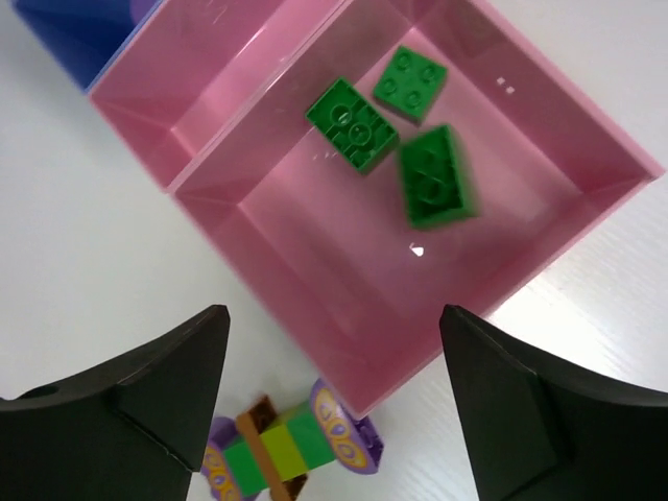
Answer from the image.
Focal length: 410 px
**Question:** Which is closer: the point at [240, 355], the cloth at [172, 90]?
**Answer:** This photo doesn't show any cloth.

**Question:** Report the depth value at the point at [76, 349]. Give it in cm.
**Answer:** Close to 31.7cm.

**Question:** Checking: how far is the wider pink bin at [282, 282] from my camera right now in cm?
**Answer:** Close to 24.2cm.

